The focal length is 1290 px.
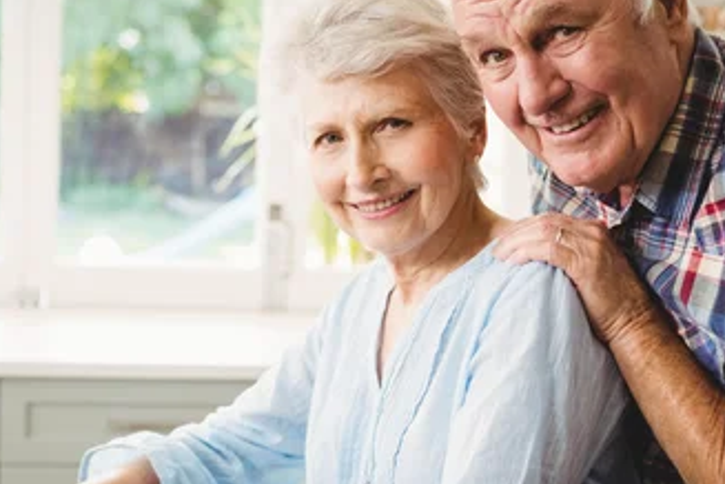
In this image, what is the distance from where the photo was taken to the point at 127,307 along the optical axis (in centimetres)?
330

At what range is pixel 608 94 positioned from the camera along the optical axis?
1370 millimetres

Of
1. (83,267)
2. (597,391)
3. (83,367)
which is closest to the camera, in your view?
(597,391)

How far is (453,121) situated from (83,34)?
2.04 meters

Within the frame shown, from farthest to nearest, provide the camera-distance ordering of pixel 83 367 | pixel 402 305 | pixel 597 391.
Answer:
pixel 83 367 > pixel 402 305 > pixel 597 391

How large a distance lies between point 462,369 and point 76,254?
2182mm

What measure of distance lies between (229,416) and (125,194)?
5.86 feet

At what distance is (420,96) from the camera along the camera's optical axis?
1.41 metres

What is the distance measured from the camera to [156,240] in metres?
3.37

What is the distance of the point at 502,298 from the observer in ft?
4.27

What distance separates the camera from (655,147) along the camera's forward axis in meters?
1.40

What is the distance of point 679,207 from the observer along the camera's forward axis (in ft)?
4.53

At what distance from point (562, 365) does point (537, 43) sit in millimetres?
353

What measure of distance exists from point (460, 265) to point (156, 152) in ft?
6.63

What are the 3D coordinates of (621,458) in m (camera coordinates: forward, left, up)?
(1.34, -0.27, -0.23)

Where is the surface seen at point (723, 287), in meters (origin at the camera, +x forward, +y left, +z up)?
(1.30, -0.36, -0.05)

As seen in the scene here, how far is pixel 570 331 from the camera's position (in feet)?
4.10

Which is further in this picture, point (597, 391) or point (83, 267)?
point (83, 267)

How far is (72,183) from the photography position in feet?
10.8

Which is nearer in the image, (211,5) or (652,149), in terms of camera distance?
(652,149)

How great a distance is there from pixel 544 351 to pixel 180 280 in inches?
86.7

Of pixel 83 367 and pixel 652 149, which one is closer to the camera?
pixel 652 149

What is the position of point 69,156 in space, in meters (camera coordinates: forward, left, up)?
(3.29, 0.75, 0.22)
